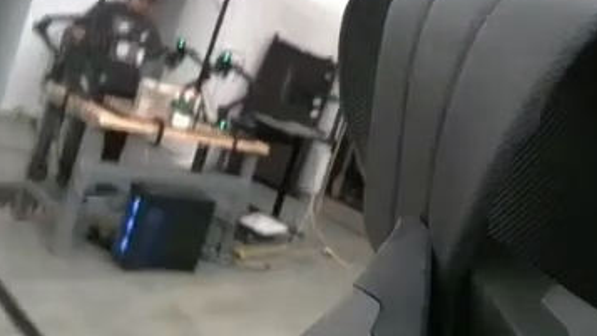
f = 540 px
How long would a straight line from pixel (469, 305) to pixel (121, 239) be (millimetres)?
approximately 3493 millimetres
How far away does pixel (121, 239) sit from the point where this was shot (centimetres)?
approximately 339.0 centimetres
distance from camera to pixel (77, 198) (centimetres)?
approximately 329.3 centimetres
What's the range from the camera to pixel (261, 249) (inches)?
approximately 167.8 inches
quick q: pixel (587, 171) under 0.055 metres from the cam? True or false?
false
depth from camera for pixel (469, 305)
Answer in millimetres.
approximately 80 millimetres
